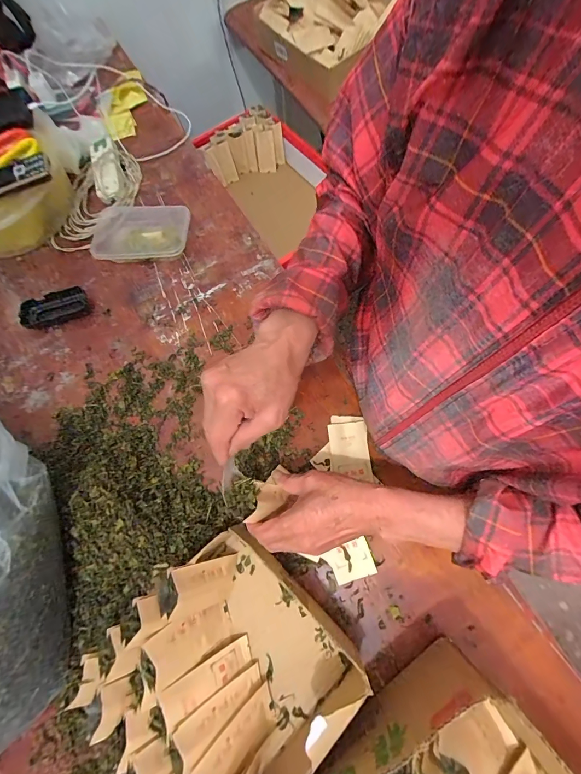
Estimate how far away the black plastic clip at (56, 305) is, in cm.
58.7
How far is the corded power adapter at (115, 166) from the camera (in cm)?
68.3
